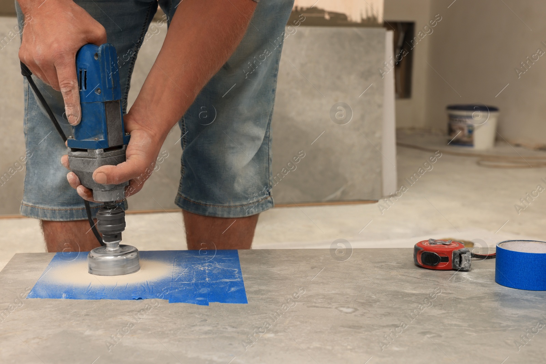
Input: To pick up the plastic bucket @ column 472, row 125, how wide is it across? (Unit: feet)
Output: Something like 0.8ft.
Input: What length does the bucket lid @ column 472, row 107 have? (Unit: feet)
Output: 0.8ft or so.
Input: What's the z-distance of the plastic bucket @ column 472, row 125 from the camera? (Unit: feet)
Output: It's 12.8ft away.
